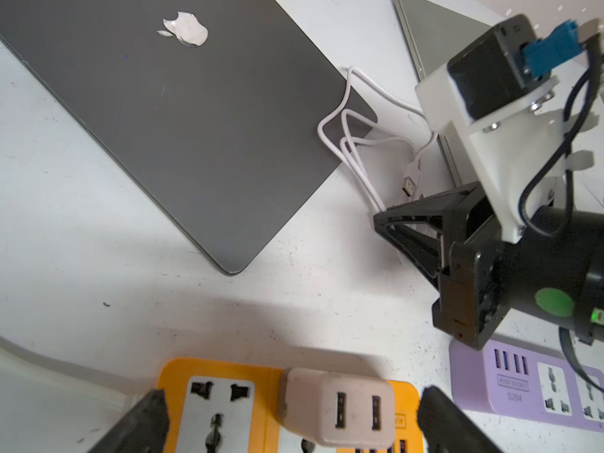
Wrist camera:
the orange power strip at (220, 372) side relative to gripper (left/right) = left
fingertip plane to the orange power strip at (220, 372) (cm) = 4.3
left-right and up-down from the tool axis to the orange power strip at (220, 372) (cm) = 3.5 left, 4.0 down
